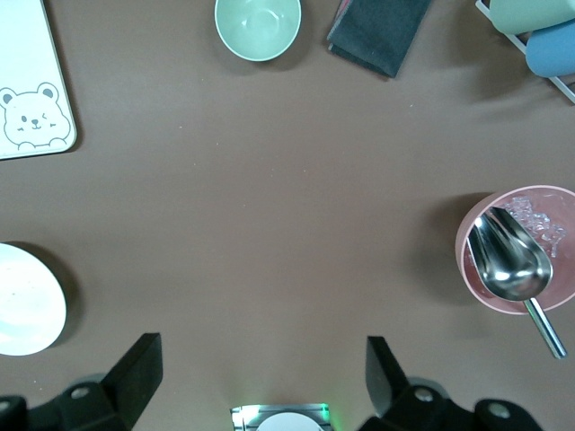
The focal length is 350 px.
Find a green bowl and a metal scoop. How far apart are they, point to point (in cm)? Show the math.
Green bowl: pixel (258, 29), depth ≈ 52.8 cm
Metal scoop: pixel (514, 267), depth ≈ 53.7 cm
Gap in the image plane ≈ 54.0 cm
Depth gap = 53.7 - 52.8 = 0.9 cm
Distance = √(gap in the image plane² + depth gap²) = √(54.0² + 0.9²) = 54.0 cm
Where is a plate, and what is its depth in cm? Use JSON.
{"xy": [32, 303], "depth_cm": 65.2}
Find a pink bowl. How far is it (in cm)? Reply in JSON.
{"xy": [553, 201], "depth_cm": 53.2}
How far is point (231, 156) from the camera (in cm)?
58.3
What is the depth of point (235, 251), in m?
0.62
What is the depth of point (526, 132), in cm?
55.4
